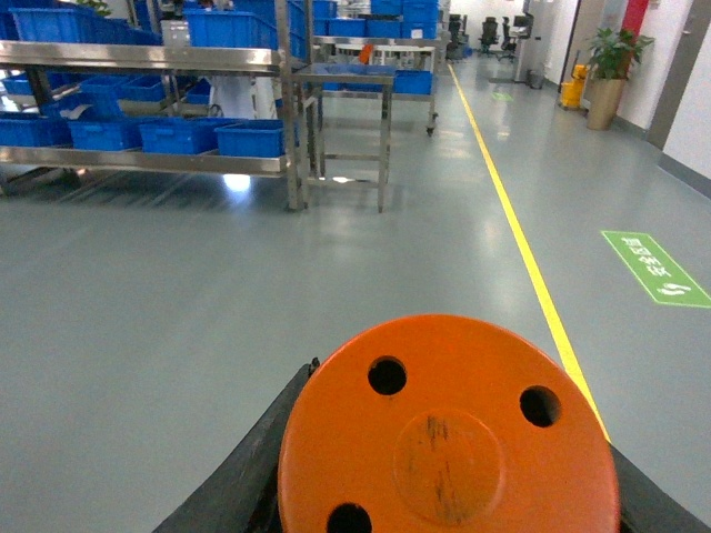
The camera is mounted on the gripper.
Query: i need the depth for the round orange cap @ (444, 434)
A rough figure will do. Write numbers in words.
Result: Seven centimetres
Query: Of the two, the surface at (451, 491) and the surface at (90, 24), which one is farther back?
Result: The surface at (90, 24)
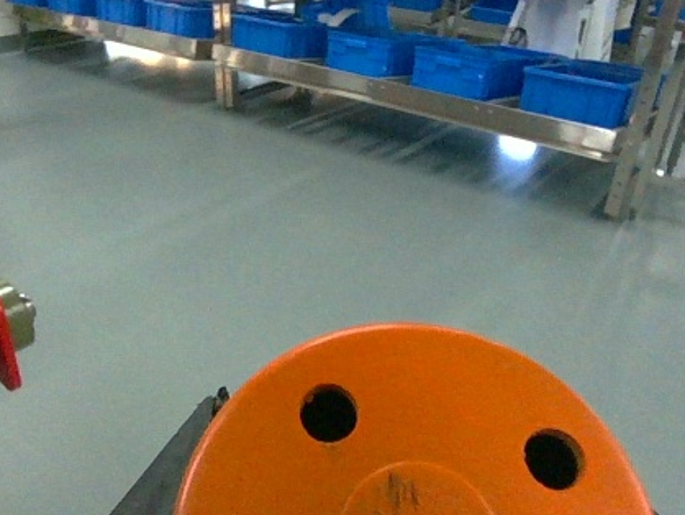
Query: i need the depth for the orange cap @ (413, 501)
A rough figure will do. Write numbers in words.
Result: Seven centimetres
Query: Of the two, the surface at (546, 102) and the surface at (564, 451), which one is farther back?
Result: The surface at (546, 102)
